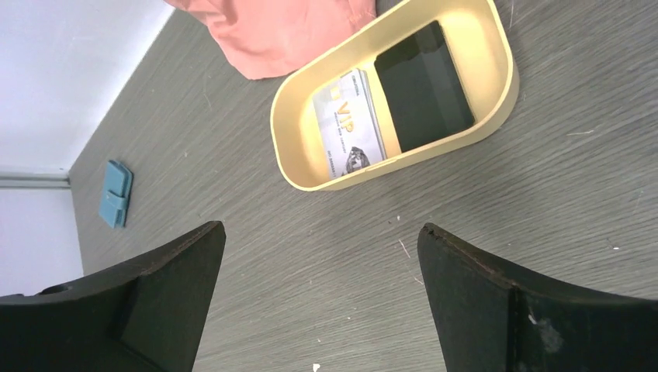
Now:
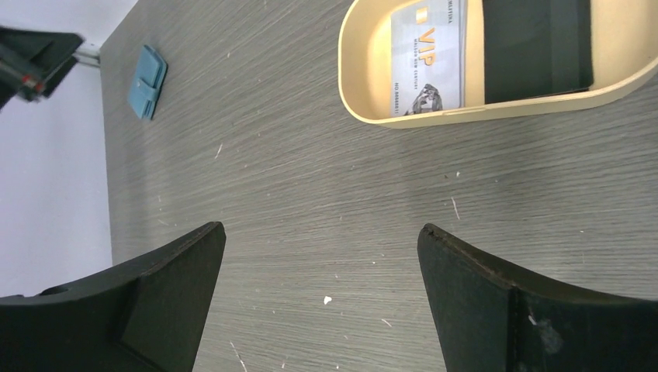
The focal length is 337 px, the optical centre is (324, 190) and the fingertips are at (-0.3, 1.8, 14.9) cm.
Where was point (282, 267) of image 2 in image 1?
[267, 345]
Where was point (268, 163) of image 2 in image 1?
[237, 244]
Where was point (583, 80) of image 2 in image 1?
[467, 120]
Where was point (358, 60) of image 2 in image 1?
[292, 137]
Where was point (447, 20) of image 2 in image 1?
[355, 93]
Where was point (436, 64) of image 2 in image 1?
[356, 129]
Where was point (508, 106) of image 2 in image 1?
[420, 151]
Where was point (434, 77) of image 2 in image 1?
[357, 140]
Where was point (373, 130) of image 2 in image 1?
[320, 195]
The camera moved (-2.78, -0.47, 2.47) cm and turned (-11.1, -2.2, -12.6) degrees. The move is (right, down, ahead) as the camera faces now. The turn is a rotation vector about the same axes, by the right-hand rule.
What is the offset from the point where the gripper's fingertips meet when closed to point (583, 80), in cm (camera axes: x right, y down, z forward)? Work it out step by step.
Match in image 1: (467, 120)
Lens distortion: small
Corrected for the turn = (467, 120) rotated by (11.1, 2.2, 12.6) degrees = (511, 85)
Shift in x = 511 - 583 = -72 px
Pixels from centre = 511 - 324 = 187 px
Depth = (focal length × move right - pixels from centre × move ahead) / shift = (337 × (-2.78) - 187 × 2.47) / (-72) = (-936.86 - 461.89) / (-72) = -1398.75 / (-72) = 19.4 cm
Right of the camera ≈ 15.1 cm
Down from the camera ≈ -6.4 cm
Offset = (right, down, depth) - fingertips = (15.1, -6.4, 19.4) - (-0.3, 1.8, 14.9) = (15.4, -8.2, 4.5) cm
Between the fingers? no
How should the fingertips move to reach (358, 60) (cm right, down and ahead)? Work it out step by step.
Match in image 1: (292, 137)
Lens distortion: small
Corrected for the turn = (292, 137) rotated by (11.1, 2.2, 12.6) degrees = (324, 63)
Shift in x = 324 - 358 = -34 px
Pixels from centre = 324 - 324 = 0 px
Depth = (focal length × move right - pixels from centre × move ahead) / shift = (337 × (-2.78) - 0 × 2.47) / (-34) = (-936.86 - 0) / (-34) = -936.86 / (-34) = 27.6 cm
Right of the camera = (x - centre x) × depth / focal length = (358 - 324) × 27.6 / 337 = 2.8 cm
Down from the camera = (y - centre y) × depth / focal length = (60 - 190) × 27.6 / 337 = -10.6 cm
Offset = (right, down, depth) - fingertips = (2.8, -10.6, 27.6) - (-0.3, 1.8, 14.9) = (3.1, -12.4, 12.7) cm
Between the fingers? no
